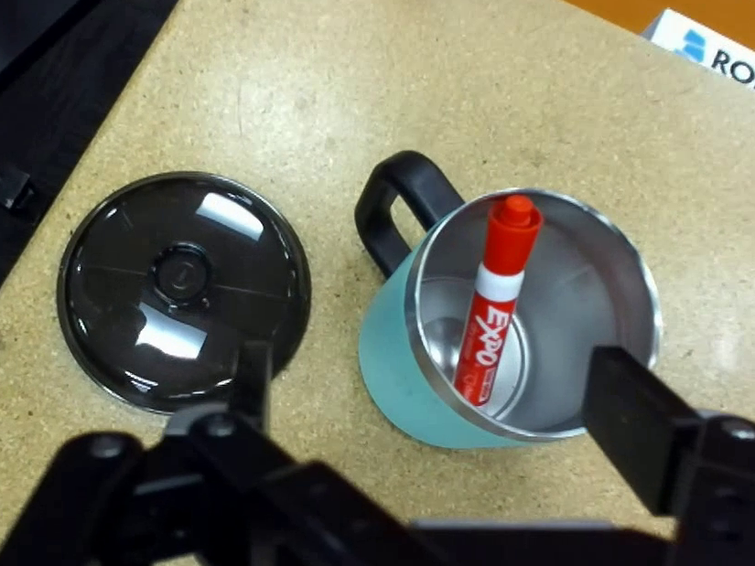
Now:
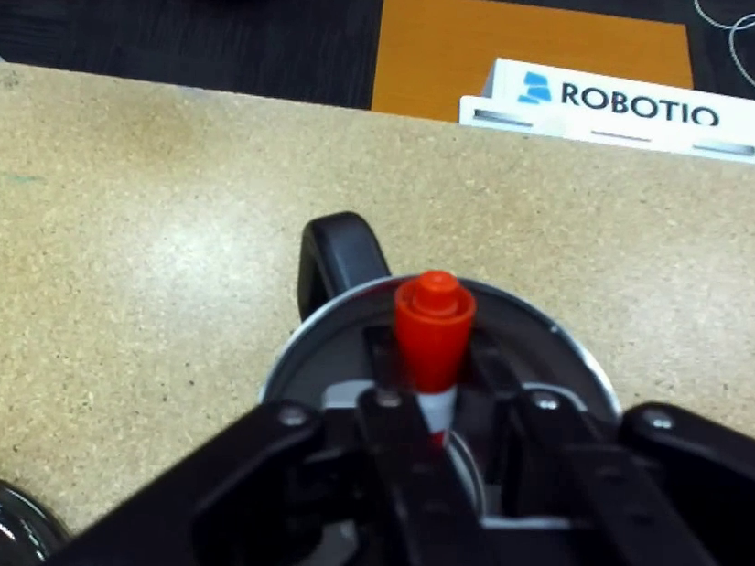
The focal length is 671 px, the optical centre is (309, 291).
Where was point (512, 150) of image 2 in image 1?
[690, 77]
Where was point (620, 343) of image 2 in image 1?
[722, 246]
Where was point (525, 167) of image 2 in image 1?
[696, 94]
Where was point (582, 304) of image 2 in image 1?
[704, 209]
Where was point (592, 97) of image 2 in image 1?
[740, 70]
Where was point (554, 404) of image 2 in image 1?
on the gripper
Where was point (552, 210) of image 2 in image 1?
[706, 133]
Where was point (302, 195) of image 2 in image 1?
[517, 62]
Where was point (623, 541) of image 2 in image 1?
on the gripper
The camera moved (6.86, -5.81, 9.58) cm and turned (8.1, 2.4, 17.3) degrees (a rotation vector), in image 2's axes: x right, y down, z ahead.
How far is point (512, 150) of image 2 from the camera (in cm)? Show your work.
In image 1: (690, 77)
Lens distortion: small
Corrected for the turn = (690, 77) rotated by (-8.1, -2.4, -17.3) degrees = (577, 88)
Parallax in x = 577 - 512 = 65 px
Pixels from centre = 577 - 309 = 268 px
Depth = (focal length * move right - pixels from centre * move ahead) / parallax = (671 * 6.86 - 268 * 9.58) / 65 = (4603.06 - 2567.44) / 65 = 2035.62 / 65 = 31.3 cm
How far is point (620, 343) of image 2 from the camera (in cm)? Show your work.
In image 1: (722, 246)
Lens distortion: small
Corrected for the turn = (722, 246) rotated by (-8.1, -2.4, -17.3) degrees = (663, 227)
Parallax in y = 227 - 343 = -116 px
Pixels from centre = 227 - 291 = -64 px
Depth = (focal length * move down - pixels from centre * move ahead) / parallax = (671 * (-5.81) - (-64) * 9.58) / (-116) = (-3898.51 - (-613.12)) / (-116) = -3285.39 / (-116) = 28.3 cm
